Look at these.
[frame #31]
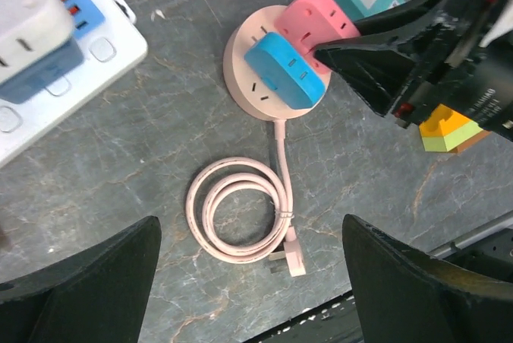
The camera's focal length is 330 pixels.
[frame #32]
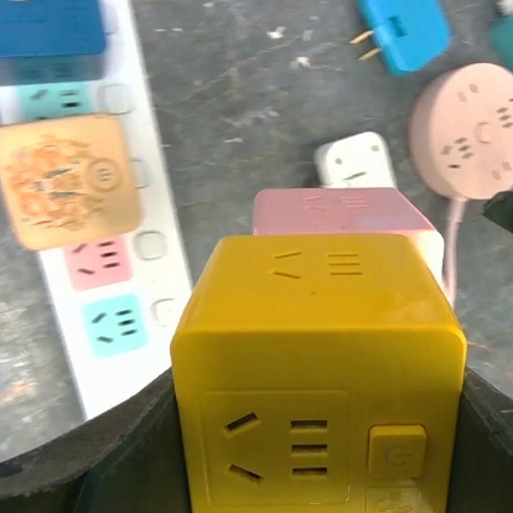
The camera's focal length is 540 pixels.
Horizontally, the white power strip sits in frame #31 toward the left.
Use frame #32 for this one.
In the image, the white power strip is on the left.
